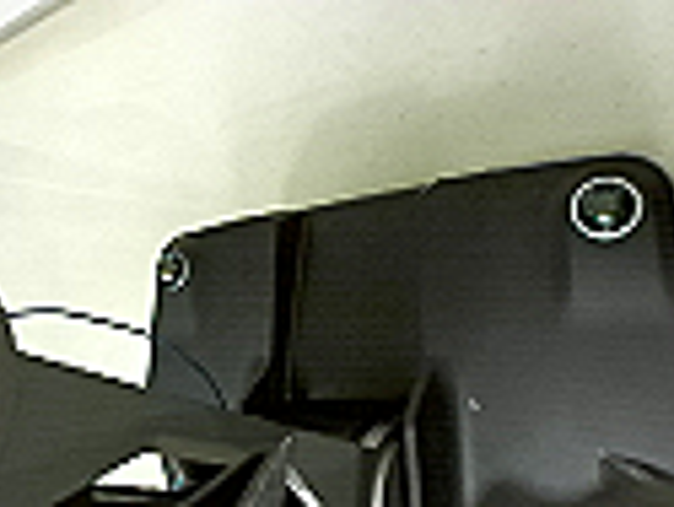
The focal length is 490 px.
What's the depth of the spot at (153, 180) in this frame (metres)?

Looking through the camera, the spot at (153, 180) is about 1.157 metres away.

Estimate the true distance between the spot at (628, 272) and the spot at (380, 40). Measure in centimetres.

The direct distance between the spot at (628, 272) and the spot at (380, 40) works out to 63.0 centimetres.

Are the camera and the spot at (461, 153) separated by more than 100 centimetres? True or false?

False.

